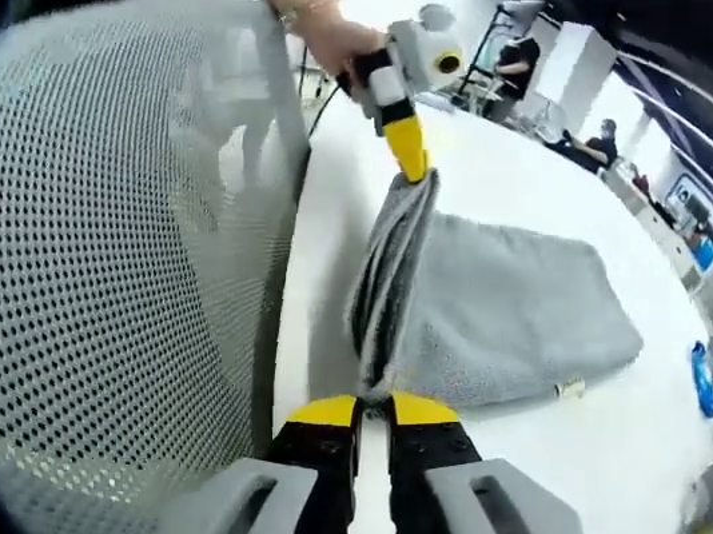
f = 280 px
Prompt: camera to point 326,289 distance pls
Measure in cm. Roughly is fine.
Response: approx. 20 cm

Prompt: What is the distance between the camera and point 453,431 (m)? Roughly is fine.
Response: approx. 0.07 m

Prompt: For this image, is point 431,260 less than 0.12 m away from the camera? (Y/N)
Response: N

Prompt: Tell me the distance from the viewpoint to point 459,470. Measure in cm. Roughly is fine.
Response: approx. 5 cm

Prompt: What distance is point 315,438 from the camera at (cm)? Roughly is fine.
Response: approx. 7 cm

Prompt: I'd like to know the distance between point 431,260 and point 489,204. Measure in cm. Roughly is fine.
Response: approx. 18 cm

